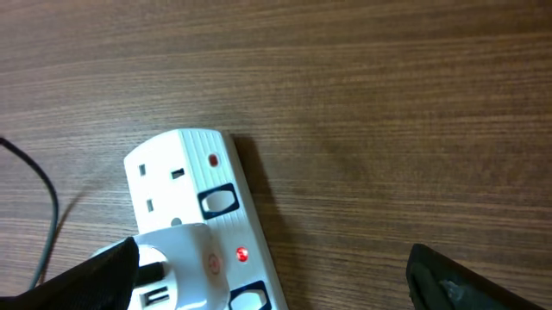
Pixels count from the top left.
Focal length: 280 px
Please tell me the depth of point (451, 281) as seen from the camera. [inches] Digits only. 2.9
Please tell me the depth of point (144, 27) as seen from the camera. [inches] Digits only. 8.7
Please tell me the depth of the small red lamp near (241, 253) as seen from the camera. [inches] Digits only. 5.7
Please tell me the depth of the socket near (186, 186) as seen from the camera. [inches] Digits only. 6.2
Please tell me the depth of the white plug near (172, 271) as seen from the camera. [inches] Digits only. 4.6
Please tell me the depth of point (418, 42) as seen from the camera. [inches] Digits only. 6.3
